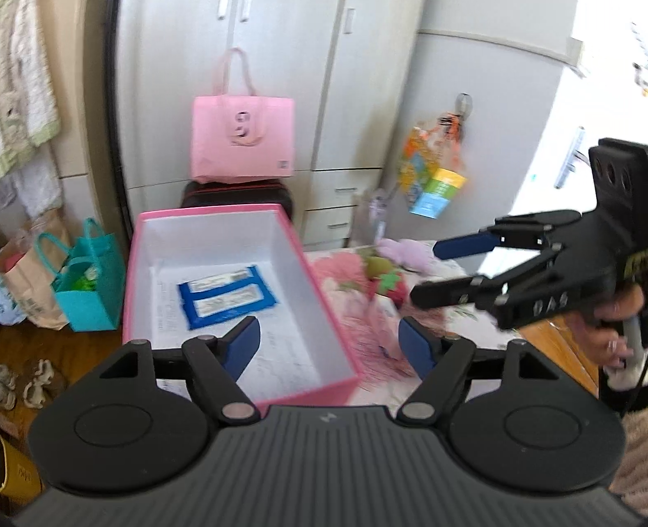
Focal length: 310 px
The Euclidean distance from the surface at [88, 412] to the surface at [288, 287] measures 373mm.
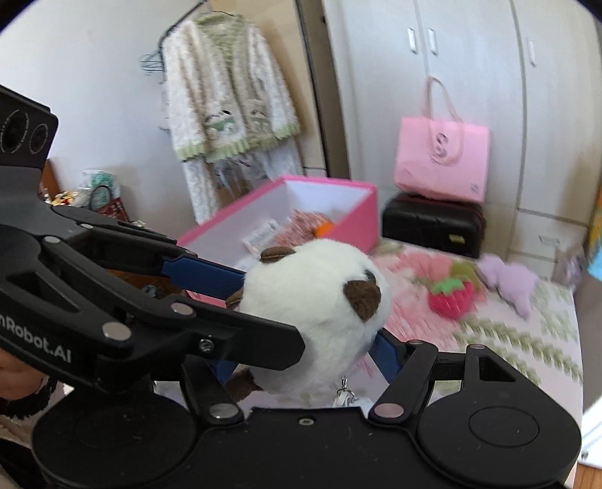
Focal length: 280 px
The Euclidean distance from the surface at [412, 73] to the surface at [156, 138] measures 1334mm.
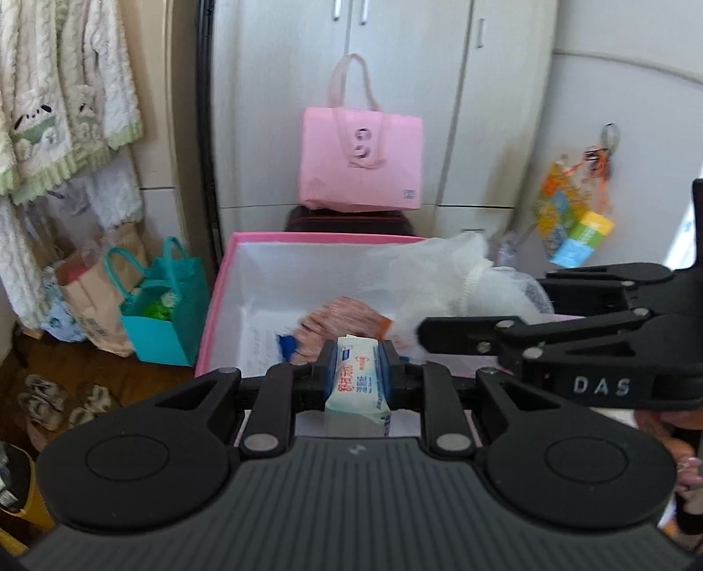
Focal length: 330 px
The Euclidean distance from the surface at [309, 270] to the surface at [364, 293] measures 70mm.
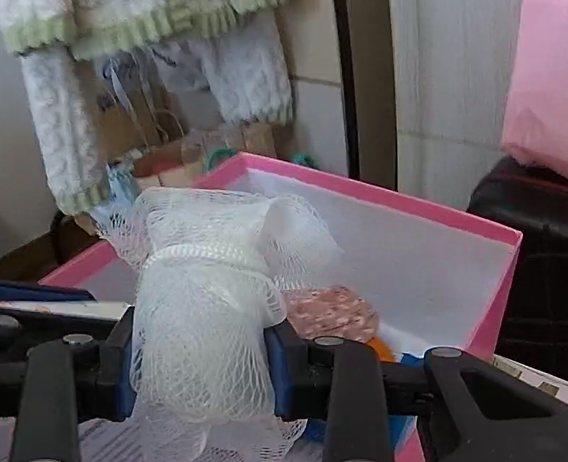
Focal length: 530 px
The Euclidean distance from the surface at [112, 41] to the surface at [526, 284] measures 773mm.
